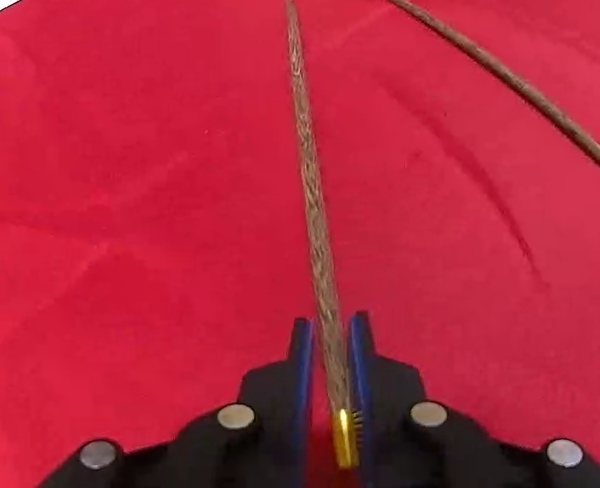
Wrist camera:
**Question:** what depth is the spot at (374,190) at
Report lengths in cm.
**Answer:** 16.0 centimeters

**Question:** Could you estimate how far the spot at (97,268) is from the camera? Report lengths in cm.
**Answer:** 15.2 centimeters

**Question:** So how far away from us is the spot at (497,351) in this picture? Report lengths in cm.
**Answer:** 12.4 centimeters

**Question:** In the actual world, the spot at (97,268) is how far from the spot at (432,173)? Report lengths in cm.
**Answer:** 13.1 centimeters

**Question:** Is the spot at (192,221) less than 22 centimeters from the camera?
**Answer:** yes

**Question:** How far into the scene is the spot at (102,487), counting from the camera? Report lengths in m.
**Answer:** 0.061 meters

